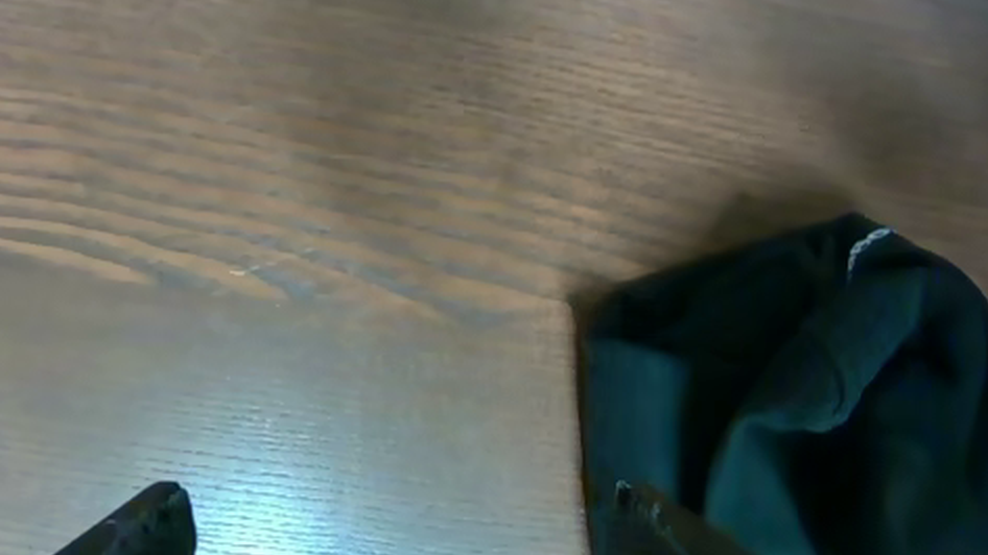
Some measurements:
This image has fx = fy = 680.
> If the hand keeps moving straight where it points, how far until the fingertips are level with the black garment @ column 803, row 393 (cm)?
about 14 centimetres
> The black garment @ column 803, row 393 right of the gripper? (Y/N)
Y
